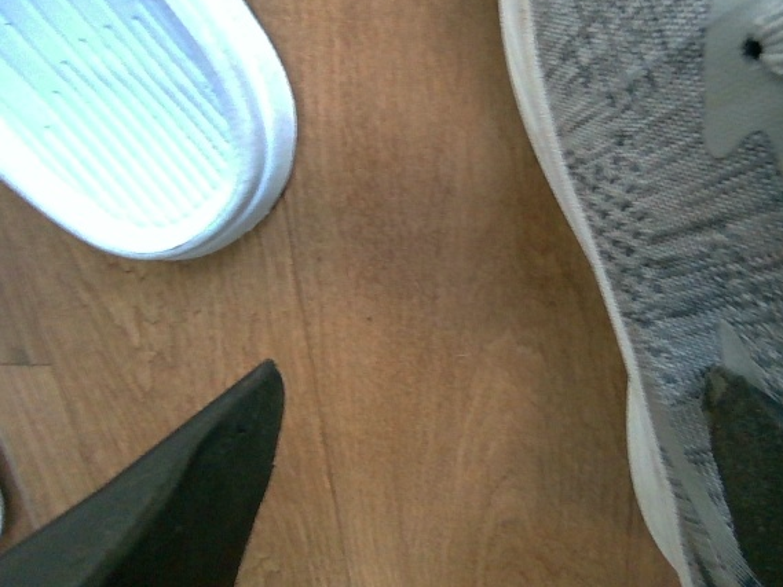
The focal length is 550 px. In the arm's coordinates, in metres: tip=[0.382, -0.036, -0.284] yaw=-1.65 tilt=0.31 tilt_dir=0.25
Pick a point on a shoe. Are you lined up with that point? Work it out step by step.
Shoe: pixel (147, 120)
Where the gripper would land: (489, 288)
Error right in the image ≈ -0.093 m
Error up in the image ≈ 0.046 m
Image right, in the arm's axes = (cos(yaw), sin(yaw)) = (cos(-1.65), sin(-1.65)) = (-0.079, -0.997)
Image up, in the arm's axes = (-sin(yaw), cos(yaw)) = (0.997, -0.079)
Move = error right * image right + error up * image up = -0.093 * (-0.079, -0.997) + 0.046 * (0.997, -0.079) = (0.053, 0.089) m
Target = tip + move = (0.382, -0.036) + (0.053, 0.089) = (0.435, 0.053) m
Distance to move = sqrt(0.053^2 + 0.089^2) = 0.104 m
Lined up (within 0.02 m)? 0.104 >= 0.02, so no
